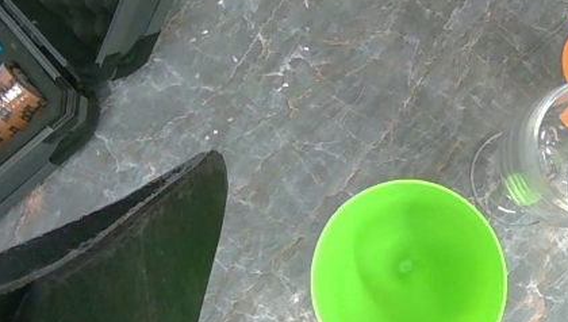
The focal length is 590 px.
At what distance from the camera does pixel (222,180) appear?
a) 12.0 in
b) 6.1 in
b
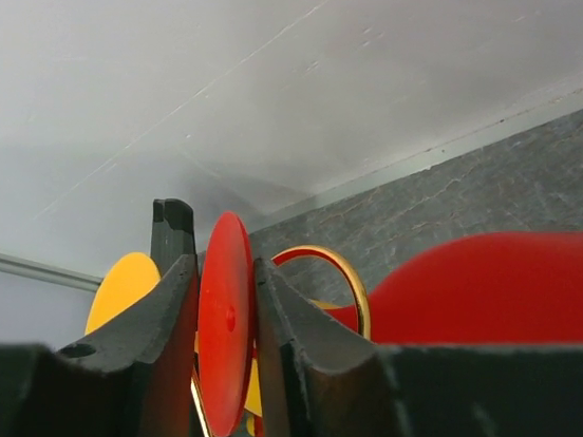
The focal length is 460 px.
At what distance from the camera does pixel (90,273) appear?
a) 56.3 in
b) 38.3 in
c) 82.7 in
b
